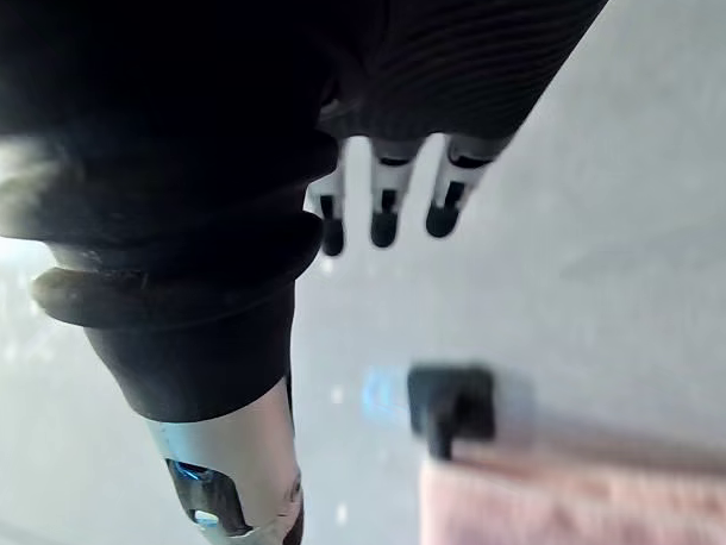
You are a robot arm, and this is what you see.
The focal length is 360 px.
Give me the range from the camera to pixel (380, 131).
Answer:
9.1 centimetres
Give me the range from the camera to pixel (454, 459).
Answer:
26.7 centimetres
Give me the range from the camera to pixel (204, 428).
Answer:
7.4 centimetres
Give me the range from the camera to pixel (370, 94).
Answer:
7.2 centimetres
